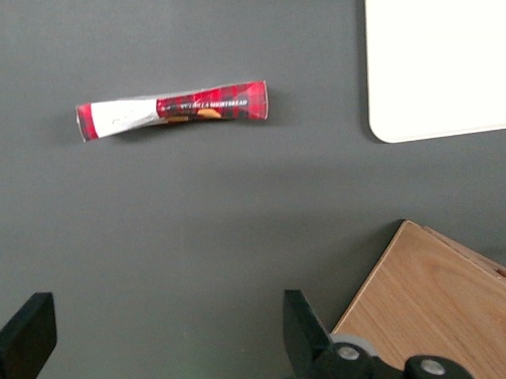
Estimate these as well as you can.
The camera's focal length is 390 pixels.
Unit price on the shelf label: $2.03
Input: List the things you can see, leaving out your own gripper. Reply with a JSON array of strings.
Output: ["red and white packet", "white flat object with a rounded corner", "wood-grain object", "grey surface"]
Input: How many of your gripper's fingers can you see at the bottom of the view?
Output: Two
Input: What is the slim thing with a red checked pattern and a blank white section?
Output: A snack stick wrapper
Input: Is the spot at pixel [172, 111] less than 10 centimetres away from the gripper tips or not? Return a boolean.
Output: false
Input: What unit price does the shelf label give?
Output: The shelf label gives a unit price of $2.03.
